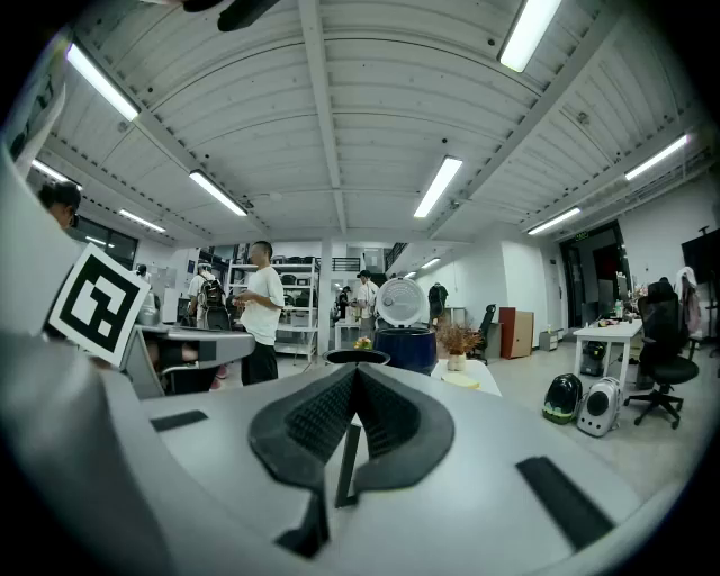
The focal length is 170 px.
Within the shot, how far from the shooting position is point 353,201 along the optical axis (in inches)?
113.23

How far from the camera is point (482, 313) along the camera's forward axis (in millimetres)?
3415

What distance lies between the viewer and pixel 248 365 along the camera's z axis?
110.1cm

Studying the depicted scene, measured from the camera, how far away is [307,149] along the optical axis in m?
1.720

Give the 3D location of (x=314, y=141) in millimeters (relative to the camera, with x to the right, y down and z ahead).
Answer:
(-522, -1643, 1613)

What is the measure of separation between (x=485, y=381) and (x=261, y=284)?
57.24 inches

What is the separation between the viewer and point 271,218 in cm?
338.4

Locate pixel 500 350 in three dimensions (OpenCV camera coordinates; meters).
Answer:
(2.742, 1.337, 2.614)

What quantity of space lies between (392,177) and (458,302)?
378.0cm

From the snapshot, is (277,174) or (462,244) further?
(462,244)

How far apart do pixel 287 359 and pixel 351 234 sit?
9.848 ft

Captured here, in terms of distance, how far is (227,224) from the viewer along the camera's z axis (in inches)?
133.38

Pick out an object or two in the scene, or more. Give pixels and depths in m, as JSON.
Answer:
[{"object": "small potted plant", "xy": [456, 341], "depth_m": 0.724}, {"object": "pot", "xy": [358, 358], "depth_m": 0.645}, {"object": "dark blue rice cooker", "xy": [405, 347], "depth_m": 0.614}]

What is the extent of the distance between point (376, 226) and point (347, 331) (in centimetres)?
252.7

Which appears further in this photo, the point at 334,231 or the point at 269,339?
the point at 334,231

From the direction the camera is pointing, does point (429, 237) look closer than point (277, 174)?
No

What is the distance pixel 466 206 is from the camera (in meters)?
2.507

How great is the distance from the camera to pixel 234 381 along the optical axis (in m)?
1.779
